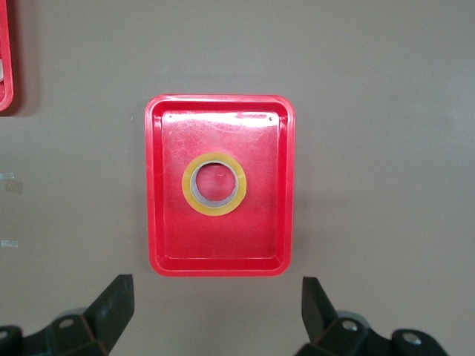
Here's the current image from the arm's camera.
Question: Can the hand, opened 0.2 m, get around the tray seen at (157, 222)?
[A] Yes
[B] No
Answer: B

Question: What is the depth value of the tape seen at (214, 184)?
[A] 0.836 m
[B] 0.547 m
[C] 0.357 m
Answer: B

